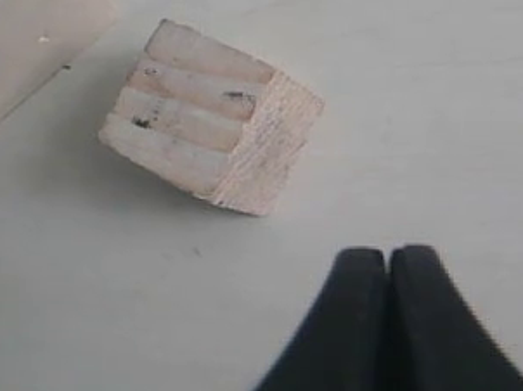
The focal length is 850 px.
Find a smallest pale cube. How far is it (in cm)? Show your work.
Position in the image: (208, 116)
Endpoints: (128, 78), (294, 161)
Apparent span = sqrt((294 - 128)**2 + (161 - 78)**2) = 186 px
Actual span ~ 6.7 cm
Depth = focal length * actual span / apparent span = 850 * 6.7 / 186 = 30.6 cm
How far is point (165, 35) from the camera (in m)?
0.299
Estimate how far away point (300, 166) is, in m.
0.325
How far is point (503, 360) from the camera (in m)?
0.087
